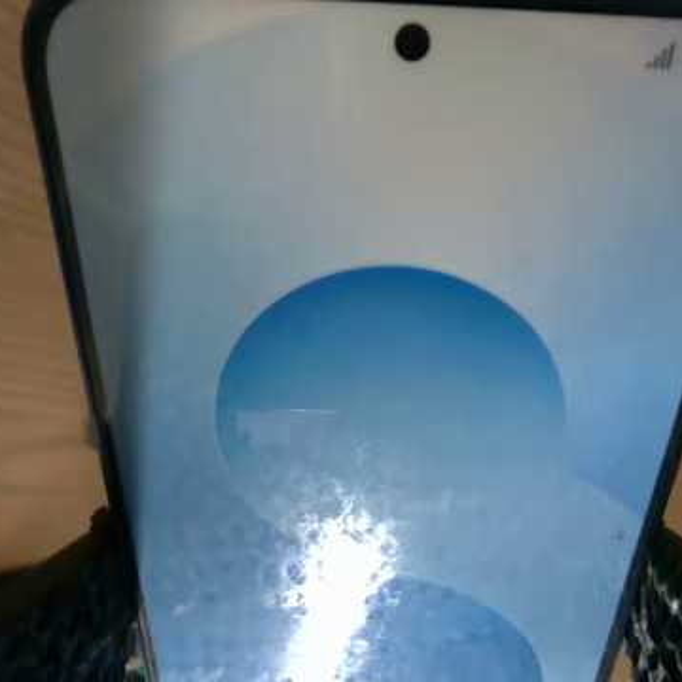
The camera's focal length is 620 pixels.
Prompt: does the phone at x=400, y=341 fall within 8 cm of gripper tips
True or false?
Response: true

